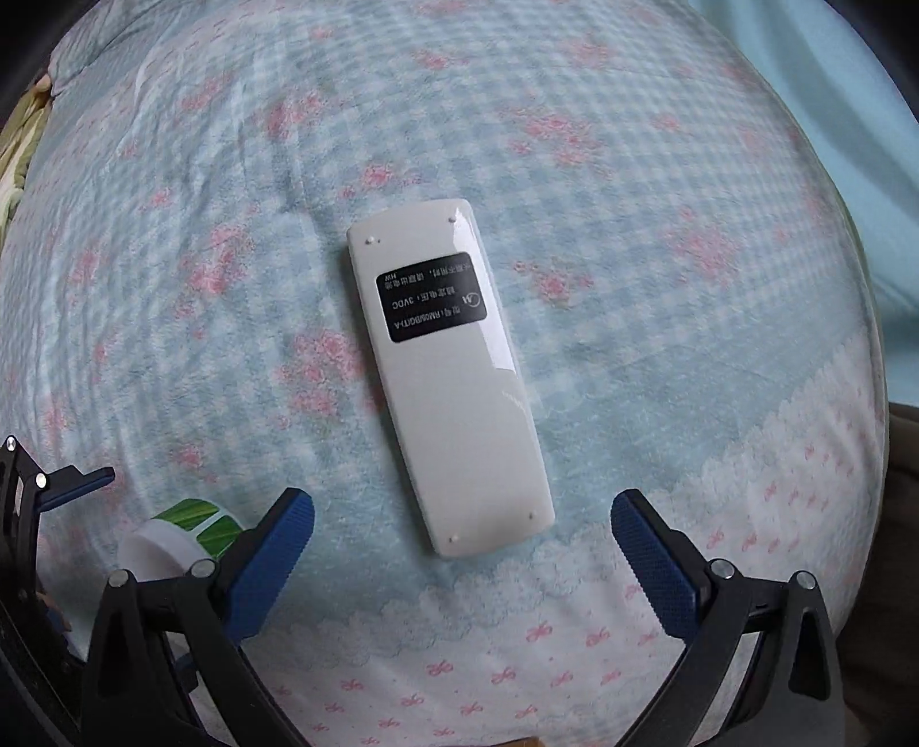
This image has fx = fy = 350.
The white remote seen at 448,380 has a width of 5 cm.
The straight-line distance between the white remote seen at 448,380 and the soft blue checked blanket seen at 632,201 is 13 cm.
